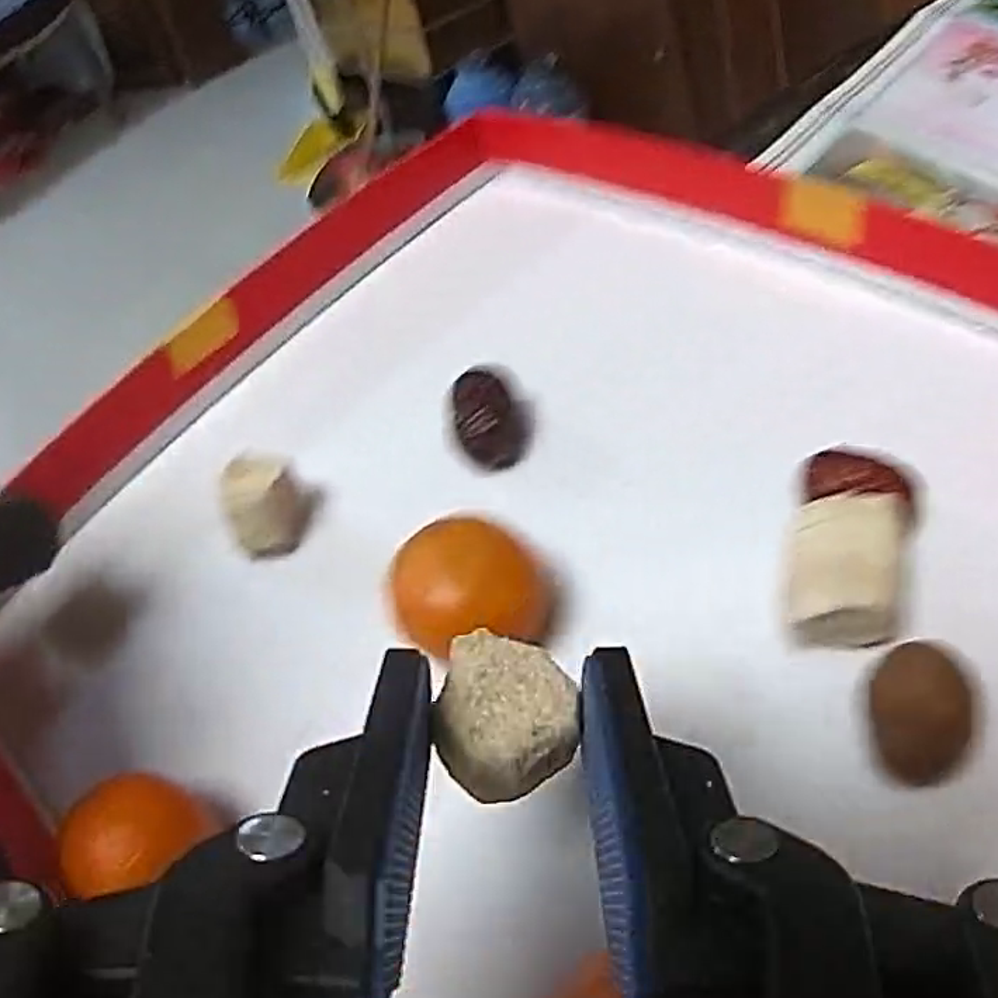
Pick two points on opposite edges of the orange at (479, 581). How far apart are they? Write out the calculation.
Real size ≈ 3.3 cm
Endpoints: (386, 597), (547, 571)
Size in pixels = √((547 − 386)² + (597 − 571)²) = 163 px
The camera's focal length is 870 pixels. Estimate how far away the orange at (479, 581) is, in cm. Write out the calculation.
Distance = focal length × real size / size in pixels = 870 × 3.3 / 163 = 17.6 cm
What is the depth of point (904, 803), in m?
0.143
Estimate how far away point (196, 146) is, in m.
2.709
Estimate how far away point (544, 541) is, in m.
0.201
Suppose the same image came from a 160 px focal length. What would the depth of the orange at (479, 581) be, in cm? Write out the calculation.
Distance = focal length × real size / size in pixels = 160 × 3.3 / 163 = 3.2 cm
